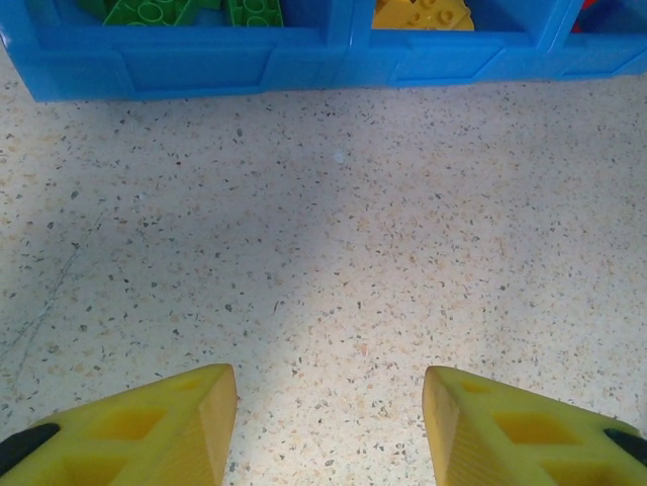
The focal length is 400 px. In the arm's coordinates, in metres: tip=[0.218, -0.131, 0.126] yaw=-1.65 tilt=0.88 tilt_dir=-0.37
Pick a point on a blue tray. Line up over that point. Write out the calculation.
Blue tray: at (68, 58)
Going straight down, the gripper lands at: (253, 386)
Error right in the image ~ -0.095 m
Error up in the image ~ 0.128 m
Image right, in the arm's axes = (cos(yaw), sin(yaw)) = (cos(-1.65), sin(-1.65)) = (-0.079, -0.997)
Image up, in the arm's axes = (-sin(yaw), cos(yaw)) = (0.997, -0.079)
Move = error right * image right + error up * image up = -0.095 * (-0.079, -0.997) + 0.128 * (0.997, -0.079) = (0.135, 0.085) m
Target = tip + move = (0.218, -0.131) + (0.135, 0.085) = (0.353, -0.046) m
Distance to move = sqrt(0.135**2 + 0.085**2) = 0.160 m
Lined up before moving (within 0.02 m)? 0.160 >= 0.02, so no
